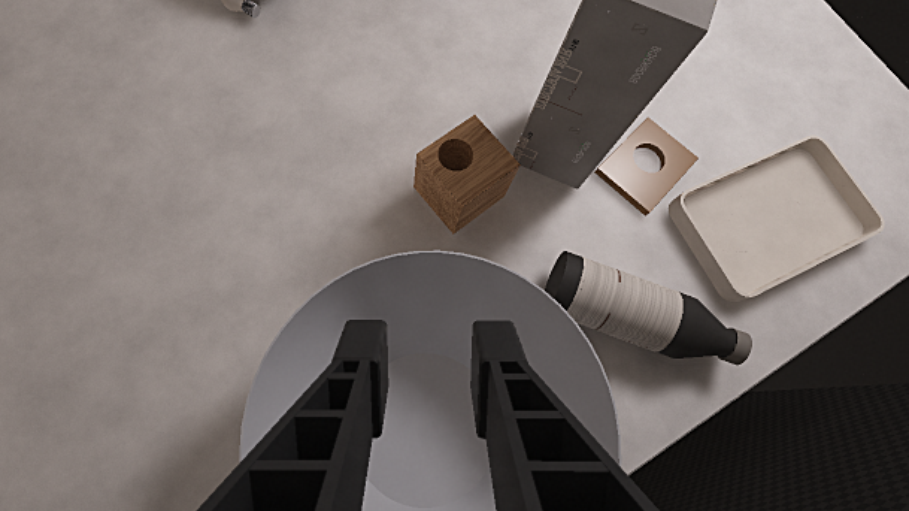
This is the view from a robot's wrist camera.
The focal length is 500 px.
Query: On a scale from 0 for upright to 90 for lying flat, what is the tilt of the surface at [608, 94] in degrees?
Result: 0 deg
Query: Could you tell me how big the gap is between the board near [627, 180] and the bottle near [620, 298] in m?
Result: 0.08m
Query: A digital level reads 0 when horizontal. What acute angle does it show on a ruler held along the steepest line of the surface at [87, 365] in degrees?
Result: 0 deg
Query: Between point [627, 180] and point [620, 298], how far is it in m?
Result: 0.15m
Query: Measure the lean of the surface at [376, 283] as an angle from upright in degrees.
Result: 22 deg
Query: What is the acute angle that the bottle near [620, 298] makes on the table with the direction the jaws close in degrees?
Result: 20 deg
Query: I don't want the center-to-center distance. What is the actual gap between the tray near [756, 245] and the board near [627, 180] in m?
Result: 0.01m
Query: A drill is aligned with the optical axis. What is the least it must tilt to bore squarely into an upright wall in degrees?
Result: 72 deg
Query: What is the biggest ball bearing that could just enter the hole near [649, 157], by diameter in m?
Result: 0.03m
